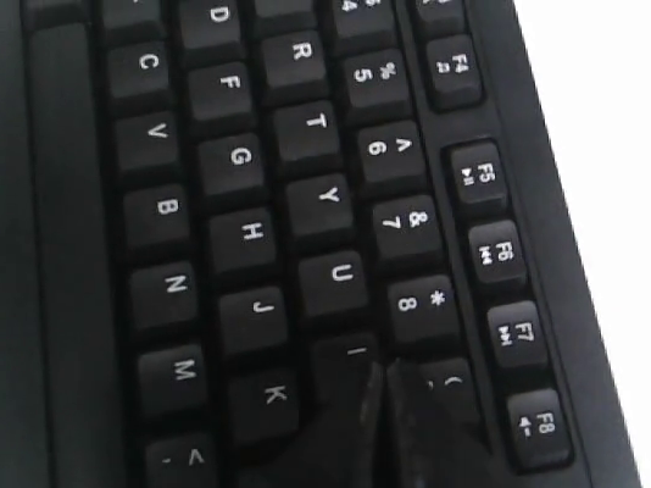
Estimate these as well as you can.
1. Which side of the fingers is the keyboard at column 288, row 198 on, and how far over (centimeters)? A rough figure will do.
2 centimeters left
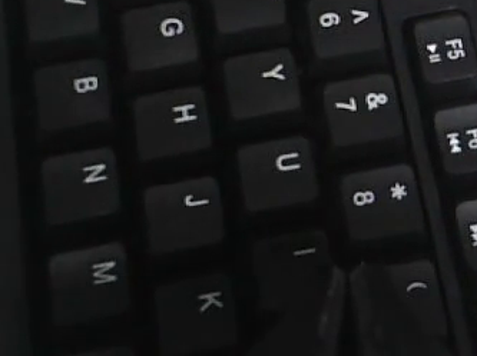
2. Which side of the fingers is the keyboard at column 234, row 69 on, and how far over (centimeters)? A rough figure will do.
2 centimeters left
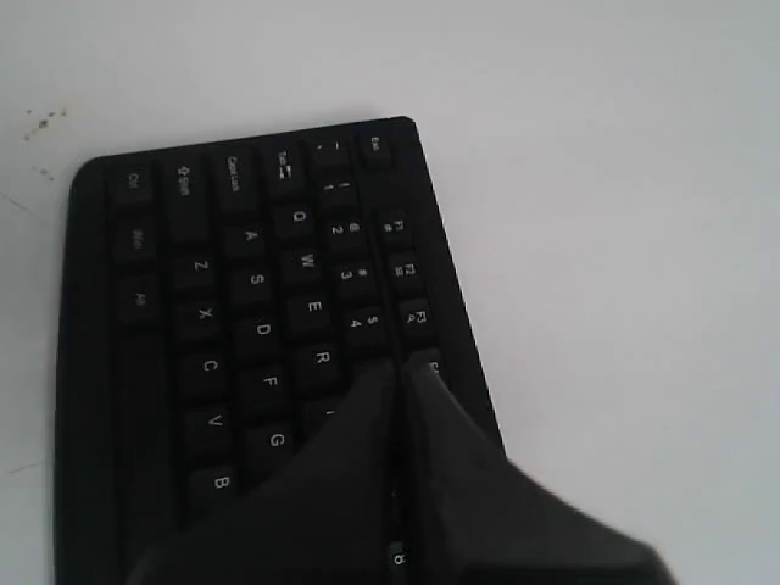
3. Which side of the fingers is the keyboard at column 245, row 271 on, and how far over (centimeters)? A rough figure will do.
5 centimeters left
